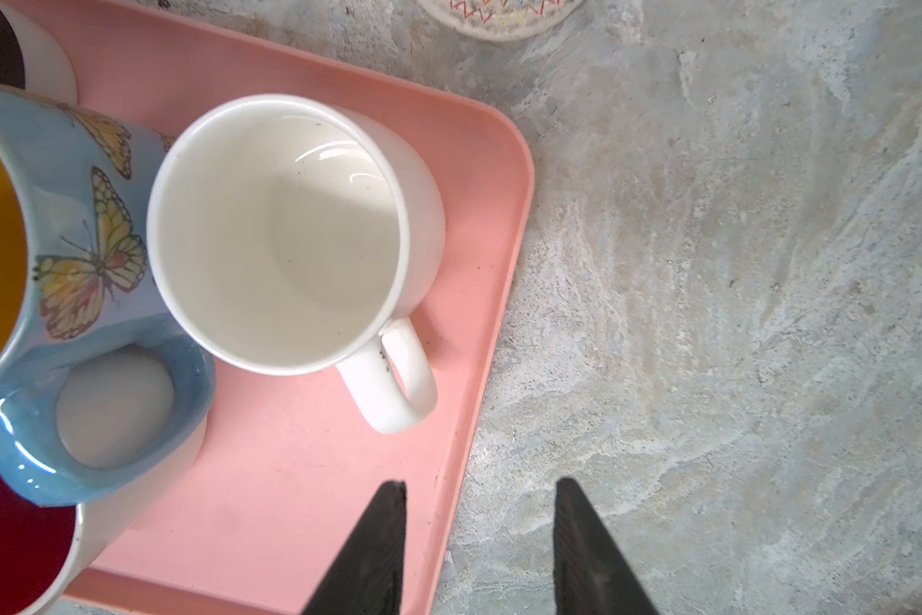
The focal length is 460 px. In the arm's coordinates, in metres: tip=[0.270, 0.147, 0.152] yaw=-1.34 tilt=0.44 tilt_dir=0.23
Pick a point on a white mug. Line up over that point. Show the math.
White mug: pixel (296, 207)
Where the gripper would land: (463, 347)
Offset right in the image ≈ -0.082 m
Offset up in the image ≈ 0.067 m
Image right, in the arm's axes = (cos(yaw), sin(yaw)) = (cos(-1.34), sin(-1.34)) = (0.229, -0.973)
Image up, in the arm's axes = (-sin(yaw), cos(yaw)) = (0.973, 0.229)
Move = offset right · image right + offset up · image up = -0.082 · (0.229, -0.973) + 0.067 · (0.973, 0.229) = (0.046, 0.095) m
New position = tip + move = (0.270, 0.147) + (0.046, 0.095) = (0.316, 0.242) m
Distance to move = √(0.046² + 0.095²) = 0.106 m
Lined up before moving (within 0.02 m)? 0.106 ≥ 0.02, so no
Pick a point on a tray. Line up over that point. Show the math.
Tray: pixel (228, 553)
Where the gripper would land: (463, 347)
Offset right in the image ≈ -0.122 m
Offset up in the image ≈ -0.100 m
Image right, in the arm's axes = (cos(yaw), sin(yaw)) = (cos(-1.34), sin(-1.34)) = (0.229, -0.973)
Image up, in the arm's axes = (-sin(yaw), cos(yaw)) = (0.973, 0.229)
Move = offset right · image right + offset up · image up = -0.122 · (0.229, -0.973) + (-0.100) · (0.973, 0.229) = (-0.125, 0.096) m
New position = tip + move = (0.270, 0.147) + (-0.125, 0.096) = (0.145, 0.243) m
Distance to move = √((-0.125)² + 0.096²) = 0.158 m
Lined up before moving (within 0.02 m)? 0.158 ≥ 0.02, so no
